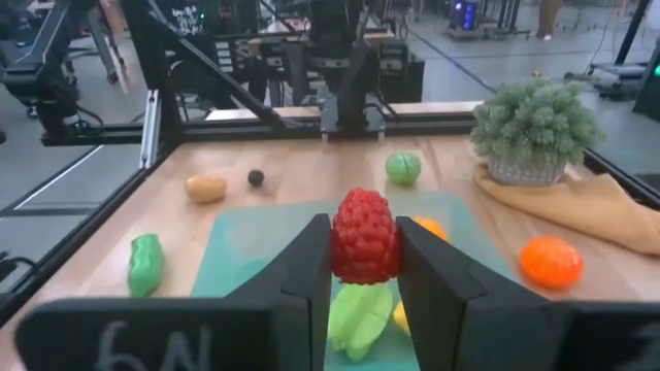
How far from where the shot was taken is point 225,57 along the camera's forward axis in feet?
6.410

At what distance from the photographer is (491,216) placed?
0.427 m

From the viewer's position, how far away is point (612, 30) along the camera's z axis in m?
3.876

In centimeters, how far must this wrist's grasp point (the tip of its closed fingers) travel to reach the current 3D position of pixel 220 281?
25.3

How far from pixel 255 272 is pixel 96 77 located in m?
4.932

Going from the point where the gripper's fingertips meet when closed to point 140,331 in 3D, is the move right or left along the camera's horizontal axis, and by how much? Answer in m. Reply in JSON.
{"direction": "left", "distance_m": 0.030}

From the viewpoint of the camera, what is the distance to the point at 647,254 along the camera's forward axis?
0.356 metres

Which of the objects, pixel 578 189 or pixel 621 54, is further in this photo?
pixel 621 54

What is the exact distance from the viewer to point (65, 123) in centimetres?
68.1

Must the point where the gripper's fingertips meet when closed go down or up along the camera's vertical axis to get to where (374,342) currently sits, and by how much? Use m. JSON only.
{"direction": "down", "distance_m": 0.119}

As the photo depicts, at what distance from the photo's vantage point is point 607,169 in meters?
0.476

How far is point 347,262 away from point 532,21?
570.9 cm

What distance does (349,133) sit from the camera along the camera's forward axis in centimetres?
63.6

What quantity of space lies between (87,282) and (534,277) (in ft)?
1.541

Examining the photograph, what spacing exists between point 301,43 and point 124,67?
4.957m

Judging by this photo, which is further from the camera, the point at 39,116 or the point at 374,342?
the point at 39,116

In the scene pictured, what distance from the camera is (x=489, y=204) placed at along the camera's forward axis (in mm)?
449

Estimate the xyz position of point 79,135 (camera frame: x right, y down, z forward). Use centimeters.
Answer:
(-52.6, -10.0, 69.6)

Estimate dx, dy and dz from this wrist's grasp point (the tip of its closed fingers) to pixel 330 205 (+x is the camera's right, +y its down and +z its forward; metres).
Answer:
(-0.009, 0.006, 0.256)

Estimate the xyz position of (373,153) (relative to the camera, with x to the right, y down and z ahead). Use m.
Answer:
(0.080, -0.053, 0.597)

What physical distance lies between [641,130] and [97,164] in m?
4.208

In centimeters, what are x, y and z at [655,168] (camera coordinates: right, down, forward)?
(203.1, -8.9, 205.2)

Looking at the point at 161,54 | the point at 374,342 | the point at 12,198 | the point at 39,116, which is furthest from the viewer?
the point at 12,198

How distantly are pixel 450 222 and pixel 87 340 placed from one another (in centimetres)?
34.6

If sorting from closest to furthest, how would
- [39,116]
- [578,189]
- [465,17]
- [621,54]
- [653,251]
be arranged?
[653,251] < [578,189] < [39,116] < [621,54] < [465,17]

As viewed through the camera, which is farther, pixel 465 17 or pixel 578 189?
pixel 465 17

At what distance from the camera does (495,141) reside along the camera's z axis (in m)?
0.419
